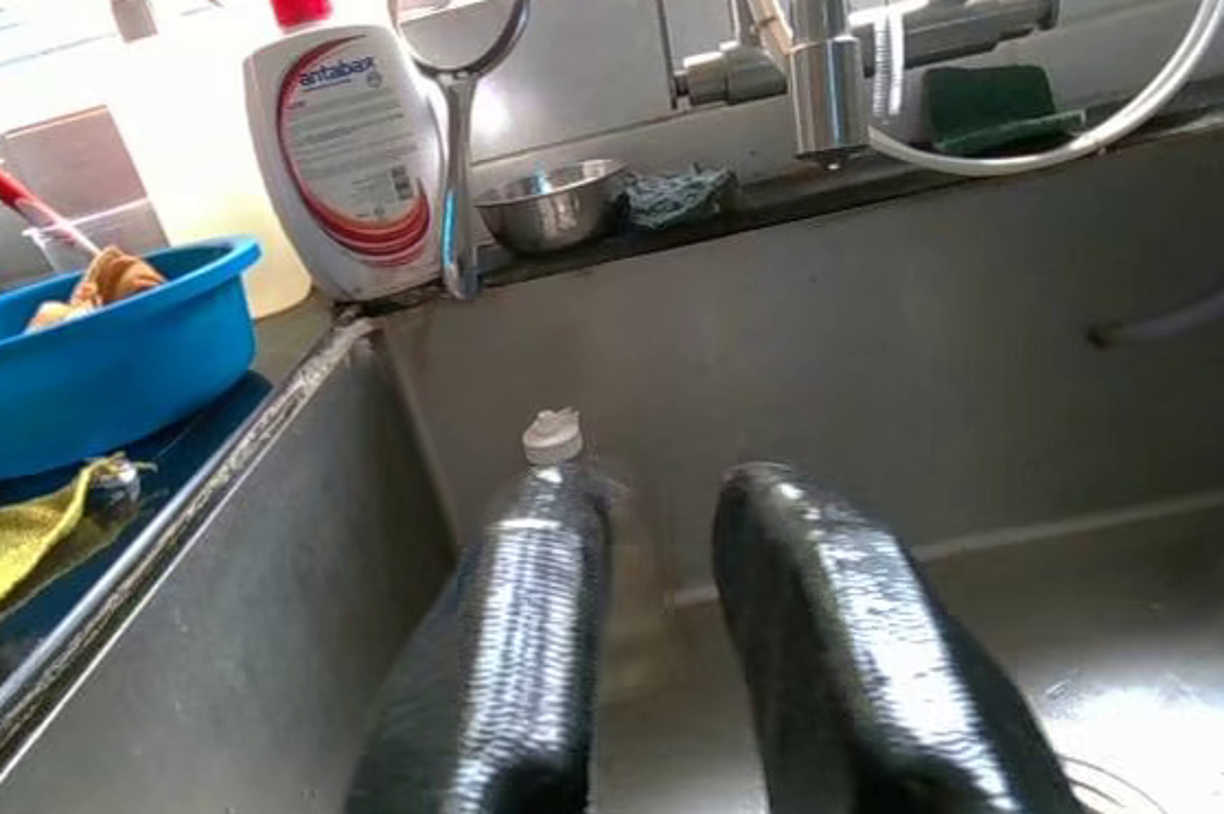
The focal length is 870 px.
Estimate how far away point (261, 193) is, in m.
0.460
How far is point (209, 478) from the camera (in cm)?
29.2
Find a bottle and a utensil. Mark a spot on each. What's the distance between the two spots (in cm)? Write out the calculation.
Bottle: pixel (347, 143), depth ≈ 43.4 cm
Utensil: pixel (546, 211), depth ≈ 44.8 cm
Offset in the image plane ≈ 10.4 cm
Depth offset = 44.8 − 43.4 = 1.4 cm
Distance = √(offset in the image plane² + depth offset²) = √(10.4² + 1.4²) = 10.5 cm
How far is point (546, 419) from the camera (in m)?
0.429
